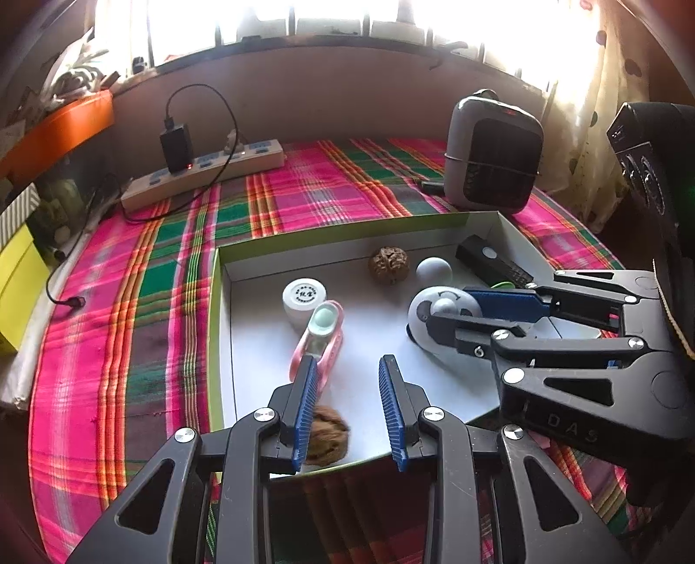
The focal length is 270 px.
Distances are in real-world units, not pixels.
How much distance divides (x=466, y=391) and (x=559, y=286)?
0.08 metres

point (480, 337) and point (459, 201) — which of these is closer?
point (480, 337)

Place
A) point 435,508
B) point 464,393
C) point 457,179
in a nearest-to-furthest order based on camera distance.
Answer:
point 435,508 < point 464,393 < point 457,179

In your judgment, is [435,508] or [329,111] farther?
[329,111]

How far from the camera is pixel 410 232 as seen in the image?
20.2 cm

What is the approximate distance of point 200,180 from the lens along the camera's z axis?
0.30 m

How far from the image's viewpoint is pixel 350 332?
0.544 ft

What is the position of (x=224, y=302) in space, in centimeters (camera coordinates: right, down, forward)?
(-8.0, 0.5, 16.1)

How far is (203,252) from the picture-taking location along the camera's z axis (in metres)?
0.22

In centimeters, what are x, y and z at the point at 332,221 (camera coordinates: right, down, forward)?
(-1.3, -6.9, 24.3)

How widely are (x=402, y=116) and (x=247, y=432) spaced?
58.5 cm

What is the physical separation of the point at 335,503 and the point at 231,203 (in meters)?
0.30

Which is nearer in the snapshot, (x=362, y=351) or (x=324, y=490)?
(x=324, y=490)

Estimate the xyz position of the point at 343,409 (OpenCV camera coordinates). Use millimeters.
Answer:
(-2, 61, 133)

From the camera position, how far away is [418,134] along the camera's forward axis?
0.49 meters

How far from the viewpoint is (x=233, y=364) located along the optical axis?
0.481 feet

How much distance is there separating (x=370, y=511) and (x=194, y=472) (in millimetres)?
89

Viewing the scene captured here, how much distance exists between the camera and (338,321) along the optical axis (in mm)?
147

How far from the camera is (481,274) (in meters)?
0.19

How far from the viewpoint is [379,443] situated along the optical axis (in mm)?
121

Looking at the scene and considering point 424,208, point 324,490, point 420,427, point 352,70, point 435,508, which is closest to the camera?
point 435,508

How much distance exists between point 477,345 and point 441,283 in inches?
2.90

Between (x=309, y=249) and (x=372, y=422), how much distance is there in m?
0.12
